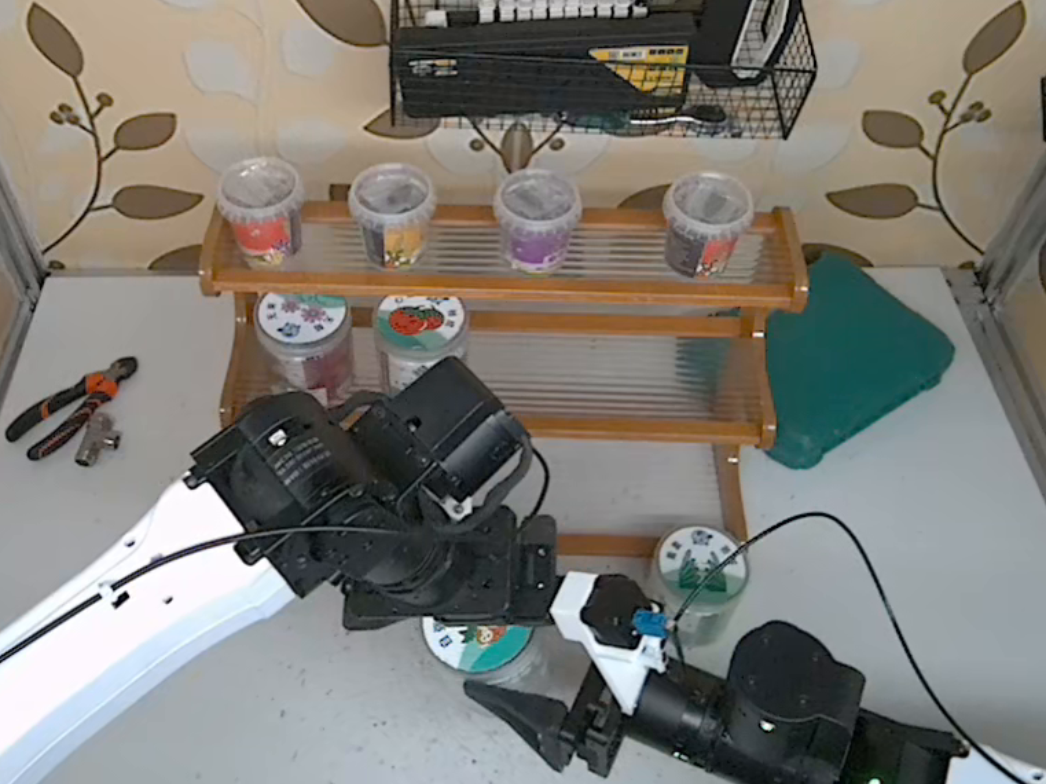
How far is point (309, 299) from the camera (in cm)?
88.2
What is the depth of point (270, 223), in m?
0.795
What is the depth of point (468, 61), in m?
0.840
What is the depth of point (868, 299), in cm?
116.2
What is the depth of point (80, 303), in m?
1.213
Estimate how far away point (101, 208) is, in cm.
119.1
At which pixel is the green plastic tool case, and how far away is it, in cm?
(843, 358), 76.4 cm
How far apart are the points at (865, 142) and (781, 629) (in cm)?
74.2
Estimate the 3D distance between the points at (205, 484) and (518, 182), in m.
0.450
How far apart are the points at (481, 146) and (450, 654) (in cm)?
63.7
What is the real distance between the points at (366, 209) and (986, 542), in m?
0.696
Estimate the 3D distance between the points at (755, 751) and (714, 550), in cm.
34.2
